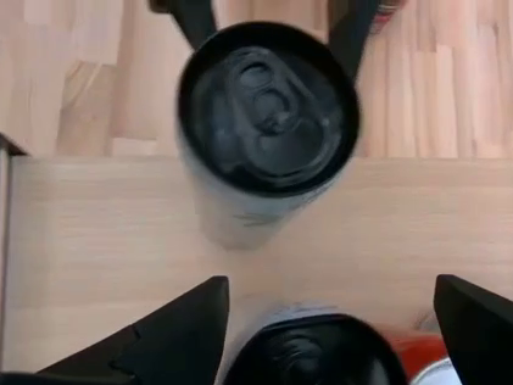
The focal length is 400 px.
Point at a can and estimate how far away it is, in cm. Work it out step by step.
Location: (314, 383)
Edge pixels: (223, 372), (402, 372)
Apparent size = 402 − 223 = 179 px
Physical size ≈ 4.5 cm
Depth = focal length × physical size ÷ apparent size = 400 × 4.5 ÷ 179 = 10.1 cm
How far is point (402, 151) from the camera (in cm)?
46.1
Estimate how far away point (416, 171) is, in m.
0.298
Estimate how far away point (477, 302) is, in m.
0.085
